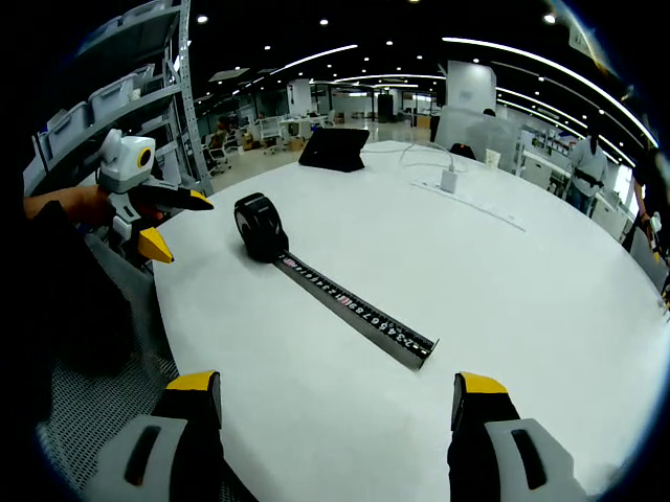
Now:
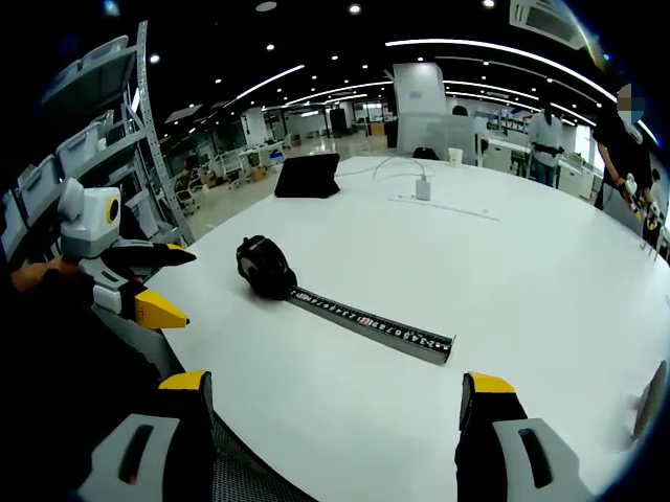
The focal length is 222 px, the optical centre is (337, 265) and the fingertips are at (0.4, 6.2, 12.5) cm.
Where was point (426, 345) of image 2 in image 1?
[402, 343]
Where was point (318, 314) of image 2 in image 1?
[299, 283]
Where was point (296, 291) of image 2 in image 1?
[285, 255]
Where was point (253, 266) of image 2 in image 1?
[246, 222]
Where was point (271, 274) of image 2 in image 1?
[262, 233]
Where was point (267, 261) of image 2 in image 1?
[259, 220]
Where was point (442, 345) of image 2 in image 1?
[420, 348]
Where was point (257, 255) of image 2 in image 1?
[250, 212]
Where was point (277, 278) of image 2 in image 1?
[268, 239]
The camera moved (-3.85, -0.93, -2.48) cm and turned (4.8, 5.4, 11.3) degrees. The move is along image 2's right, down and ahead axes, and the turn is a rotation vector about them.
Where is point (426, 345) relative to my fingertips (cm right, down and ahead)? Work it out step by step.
Match in image 1: (402, 343)
Lens distortion: too large to triangulate
Depth ≈ 20.8 cm
Right of the camera ≈ 9.3 cm
Down from the camera ≈ 8.3 cm
From the fingertips = (right, down, depth) - fingertips = (9.3, 8.3, 20.8) - (0.4, 6.2, 12.5) = (8.9, 2.1, 8.3) cm
Would closing now pinch that exact spot? no
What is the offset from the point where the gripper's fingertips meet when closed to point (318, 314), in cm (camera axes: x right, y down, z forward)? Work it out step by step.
Match in image 1: (299, 283)
Lens distortion: small
With the camera's turn undone = (299, 283) rotated by (-4.8, -5.4, -11.3) degrees = (283, 312)
Disparity in x = 283 - 318 = -35 px
Pixels from centre = 283 - 337 = -54 px
Depth = (focal length · move right - pixels from centre · move ahead) / disparity = (222 · (-3.85) - (-54) · (-2.48)) / (-35) = (-854.7 - 133.92) / (-35) = -988.62 / (-35) = 28.2 cm
Right of the camera = (x - centre x) · depth / focal length = (318 - 337) · 28.2 / 222 = -2.4 cm
Down from the camera = (y - centre y) · depth / focal length = (314 - 265) · 28.2 / 222 = 6.2 cm
From the fingertips = (right, down, depth) - fingertips = (-2.4, 6.2, 28.2) - (0.4, 6.2, 12.5) = (-2.8, 0.0, 15.7) cm
Would closing now pinch that exact spot? no
